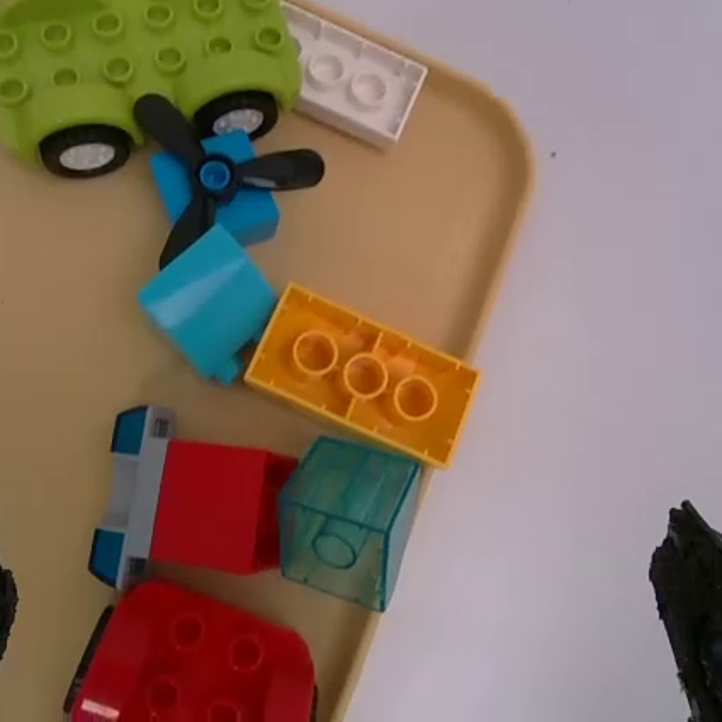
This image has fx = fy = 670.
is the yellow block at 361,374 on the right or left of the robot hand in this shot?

right

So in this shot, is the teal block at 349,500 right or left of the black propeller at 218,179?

right

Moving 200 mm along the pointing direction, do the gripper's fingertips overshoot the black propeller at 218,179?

Yes

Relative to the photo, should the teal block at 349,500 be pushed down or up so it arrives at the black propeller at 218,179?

up

